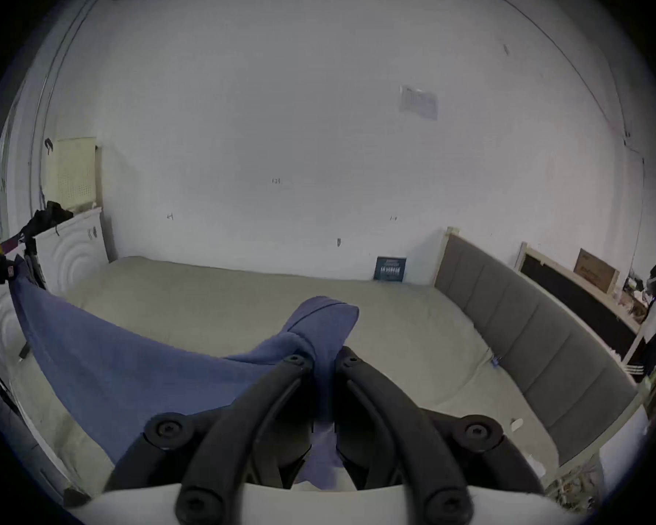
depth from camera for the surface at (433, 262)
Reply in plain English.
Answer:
The distance between the lens and the surface at (433, 262) is 116.7 cm.
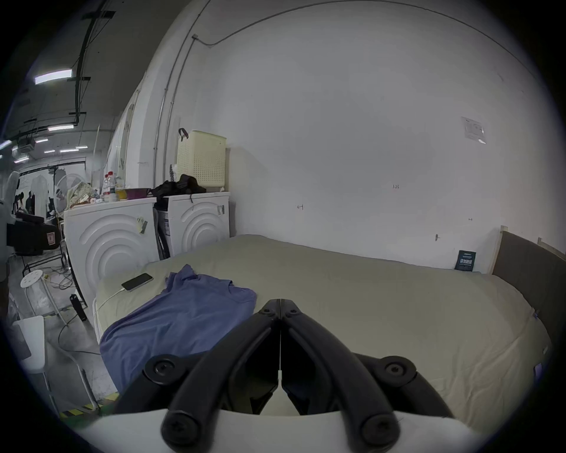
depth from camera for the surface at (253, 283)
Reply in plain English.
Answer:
The distance between the lens and the surface at (253, 283) is 64.2 cm.
